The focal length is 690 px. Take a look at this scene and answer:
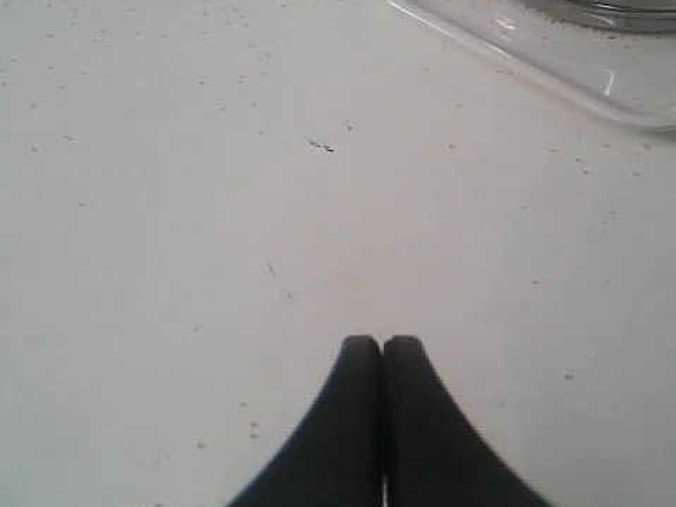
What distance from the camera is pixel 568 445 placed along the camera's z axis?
8.16 inches

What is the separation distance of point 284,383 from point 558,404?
0.287ft

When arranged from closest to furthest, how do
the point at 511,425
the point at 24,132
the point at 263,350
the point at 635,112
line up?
the point at 511,425
the point at 263,350
the point at 635,112
the point at 24,132

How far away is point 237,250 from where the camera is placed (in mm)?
275

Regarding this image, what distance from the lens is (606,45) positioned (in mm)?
322

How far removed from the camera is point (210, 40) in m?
0.37

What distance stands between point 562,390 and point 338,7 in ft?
0.82

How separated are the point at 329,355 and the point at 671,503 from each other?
4.32 inches

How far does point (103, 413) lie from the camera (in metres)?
0.24

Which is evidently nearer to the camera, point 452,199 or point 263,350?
point 263,350

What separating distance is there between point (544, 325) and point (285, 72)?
18.8 cm

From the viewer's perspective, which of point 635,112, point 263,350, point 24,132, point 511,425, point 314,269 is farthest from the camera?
point 24,132

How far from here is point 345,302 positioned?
0.825 feet

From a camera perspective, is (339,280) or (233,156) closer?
(339,280)

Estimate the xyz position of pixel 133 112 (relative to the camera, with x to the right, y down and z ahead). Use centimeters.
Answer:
(-10.0, -6.9, 34.3)

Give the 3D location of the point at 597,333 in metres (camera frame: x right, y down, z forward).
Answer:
(0.086, 0.026, 0.229)

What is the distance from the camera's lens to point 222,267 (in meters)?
0.27

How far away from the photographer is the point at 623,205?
0.862ft

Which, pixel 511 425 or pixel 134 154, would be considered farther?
pixel 134 154

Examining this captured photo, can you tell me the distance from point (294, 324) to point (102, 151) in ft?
0.46

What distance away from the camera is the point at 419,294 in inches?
9.81

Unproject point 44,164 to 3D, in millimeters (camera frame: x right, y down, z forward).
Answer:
(-134, -41, 326)

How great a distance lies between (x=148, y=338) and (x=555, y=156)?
0.576 ft
